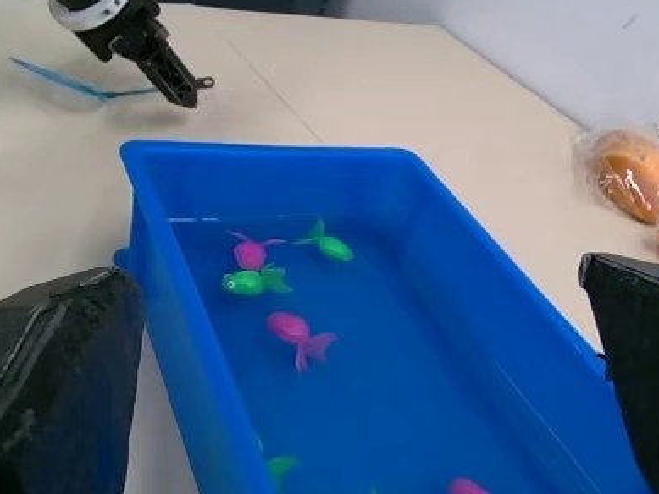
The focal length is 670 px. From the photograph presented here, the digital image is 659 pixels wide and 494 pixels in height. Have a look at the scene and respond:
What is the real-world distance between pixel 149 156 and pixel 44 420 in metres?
0.287

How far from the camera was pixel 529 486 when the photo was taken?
12.19 inches

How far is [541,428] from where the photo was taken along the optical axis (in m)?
0.329

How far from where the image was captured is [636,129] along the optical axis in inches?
29.28

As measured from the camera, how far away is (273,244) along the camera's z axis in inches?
15.98

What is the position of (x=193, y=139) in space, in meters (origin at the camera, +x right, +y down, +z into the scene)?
(-0.105, -0.083, 0.519)

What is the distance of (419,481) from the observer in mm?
296

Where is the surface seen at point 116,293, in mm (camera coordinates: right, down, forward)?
(-28, 6, 87)

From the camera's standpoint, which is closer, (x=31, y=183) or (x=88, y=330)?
(x=88, y=330)

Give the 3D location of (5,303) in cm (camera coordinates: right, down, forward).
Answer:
(-3.7, 0.7, 7.6)

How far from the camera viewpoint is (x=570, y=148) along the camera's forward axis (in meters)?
0.722

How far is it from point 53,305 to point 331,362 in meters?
0.277

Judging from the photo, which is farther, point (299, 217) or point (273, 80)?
point (273, 80)

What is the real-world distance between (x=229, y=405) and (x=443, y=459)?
0.434 feet

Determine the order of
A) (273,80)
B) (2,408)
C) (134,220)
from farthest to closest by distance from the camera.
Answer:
(273,80), (134,220), (2,408)

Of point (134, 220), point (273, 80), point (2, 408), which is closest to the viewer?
point (2, 408)

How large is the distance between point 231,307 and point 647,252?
39.0 centimetres

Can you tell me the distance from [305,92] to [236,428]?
48.3cm

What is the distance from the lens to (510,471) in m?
0.315

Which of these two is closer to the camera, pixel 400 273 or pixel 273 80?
pixel 400 273

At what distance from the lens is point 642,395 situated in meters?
0.082

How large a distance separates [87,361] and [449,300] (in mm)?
337

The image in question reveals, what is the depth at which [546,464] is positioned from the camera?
320mm
